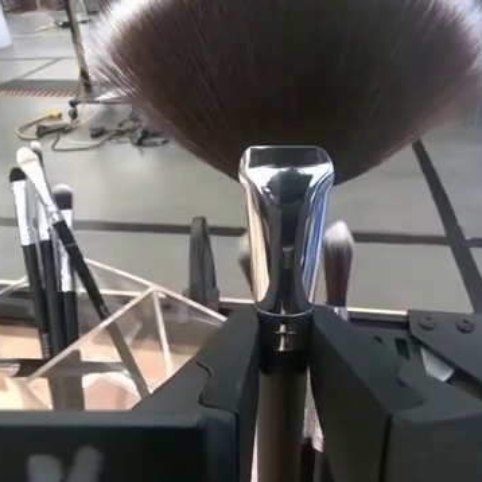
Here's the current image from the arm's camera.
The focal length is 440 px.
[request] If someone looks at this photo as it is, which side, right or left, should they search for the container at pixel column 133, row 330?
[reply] left
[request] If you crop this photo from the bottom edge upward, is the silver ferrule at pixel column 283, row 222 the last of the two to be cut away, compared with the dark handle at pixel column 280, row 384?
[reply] yes
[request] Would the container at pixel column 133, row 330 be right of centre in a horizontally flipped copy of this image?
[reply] yes
